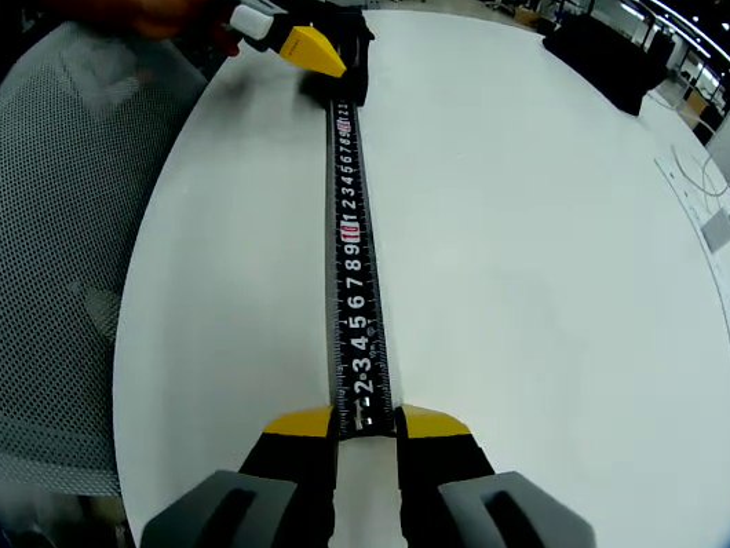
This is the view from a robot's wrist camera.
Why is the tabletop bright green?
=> It isn't green; it's white.
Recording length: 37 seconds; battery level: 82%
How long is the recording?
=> 37 seconds
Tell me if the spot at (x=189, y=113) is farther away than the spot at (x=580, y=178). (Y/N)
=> Y
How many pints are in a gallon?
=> 8 pints
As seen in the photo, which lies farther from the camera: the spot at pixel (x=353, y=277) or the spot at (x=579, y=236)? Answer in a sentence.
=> For the spot at pixel (x=353, y=277) versus the spot at (x=579, y=236), the deeper object is the spot at (x=579, y=236).
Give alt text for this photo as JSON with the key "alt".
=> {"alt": "A gripper with yellow tips at the end of a black measuring strip on a white table"}
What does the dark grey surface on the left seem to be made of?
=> It seems to be made of woven mesh.
